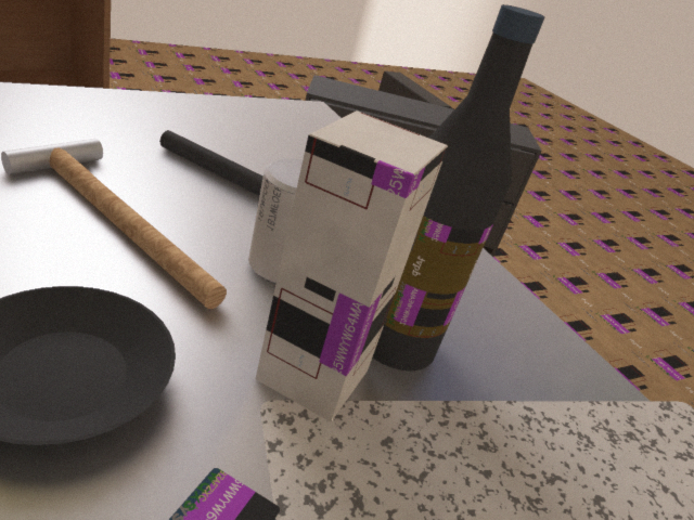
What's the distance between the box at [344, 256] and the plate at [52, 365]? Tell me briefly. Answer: I get 9 inches.
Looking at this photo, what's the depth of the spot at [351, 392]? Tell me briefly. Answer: I'd say 19 inches.
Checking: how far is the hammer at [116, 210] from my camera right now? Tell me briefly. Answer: The camera is 23 inches from the hammer at [116, 210].
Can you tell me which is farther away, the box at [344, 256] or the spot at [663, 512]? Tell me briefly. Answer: I'd go with the spot at [663, 512].
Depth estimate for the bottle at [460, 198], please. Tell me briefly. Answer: That's 17 inches.
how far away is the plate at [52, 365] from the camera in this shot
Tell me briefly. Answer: Roughly 17 inches.
